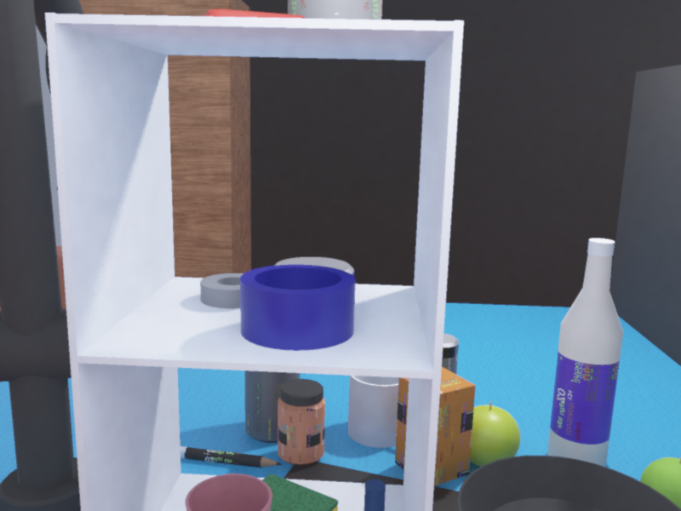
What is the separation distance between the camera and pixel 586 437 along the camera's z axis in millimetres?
820

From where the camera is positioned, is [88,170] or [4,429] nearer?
[88,170]

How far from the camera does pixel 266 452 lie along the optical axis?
0.859 metres

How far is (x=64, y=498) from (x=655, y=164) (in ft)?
4.072

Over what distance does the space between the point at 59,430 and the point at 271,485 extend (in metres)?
0.241

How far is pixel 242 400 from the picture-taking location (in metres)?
1.010

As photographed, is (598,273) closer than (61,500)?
No

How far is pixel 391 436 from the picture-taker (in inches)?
34.58

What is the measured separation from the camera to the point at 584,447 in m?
0.824

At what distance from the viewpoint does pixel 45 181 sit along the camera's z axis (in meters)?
0.638

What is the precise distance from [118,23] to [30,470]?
505 mm

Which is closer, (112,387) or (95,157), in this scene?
(95,157)

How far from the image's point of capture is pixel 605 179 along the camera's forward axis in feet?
8.925

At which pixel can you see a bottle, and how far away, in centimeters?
(587, 365), 80.1 centimeters

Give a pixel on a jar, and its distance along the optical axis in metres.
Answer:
(300, 422), 0.804 metres

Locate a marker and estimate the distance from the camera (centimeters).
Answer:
(226, 457), 82.2 centimeters

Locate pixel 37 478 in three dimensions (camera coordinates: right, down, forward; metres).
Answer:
(-0.331, 0.244, 0.695)

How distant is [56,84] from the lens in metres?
0.450

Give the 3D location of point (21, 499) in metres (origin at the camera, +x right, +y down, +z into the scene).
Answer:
(-0.344, 0.263, 0.685)

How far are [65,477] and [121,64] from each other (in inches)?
18.13
